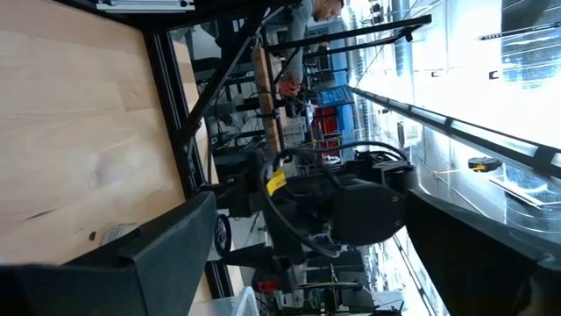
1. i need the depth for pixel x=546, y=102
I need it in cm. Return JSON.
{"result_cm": 212.6}
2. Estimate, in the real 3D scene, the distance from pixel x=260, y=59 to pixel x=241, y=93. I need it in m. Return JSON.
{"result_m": 1.533}
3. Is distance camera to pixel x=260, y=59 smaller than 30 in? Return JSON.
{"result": false}
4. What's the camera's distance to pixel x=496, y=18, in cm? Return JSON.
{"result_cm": 237.9}
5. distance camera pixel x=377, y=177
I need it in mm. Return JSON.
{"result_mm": 330}
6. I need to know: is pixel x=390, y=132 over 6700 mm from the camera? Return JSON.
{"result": false}
